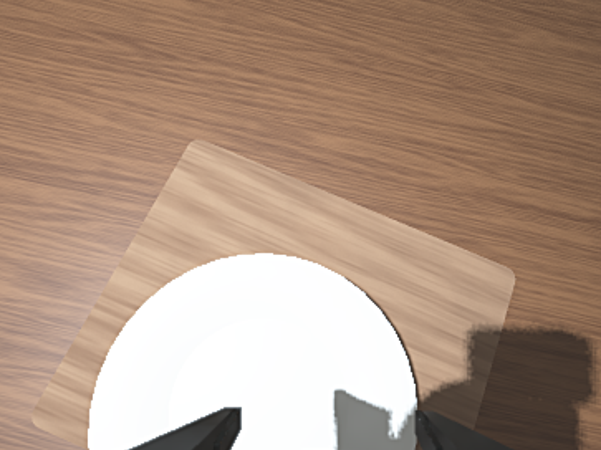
Depth to the plate seen at (260, 361), please.
~255 mm

please estimate depth for the spot at pixel (552, 20)
~367 mm

What's the distance to the spot at pixel (201, 192) from the camera position?
~300 mm

The spot at pixel (497, 306) is how far from the camera?
~274 mm

Camera-to-spot at pixel (259, 196) range?
~301 mm

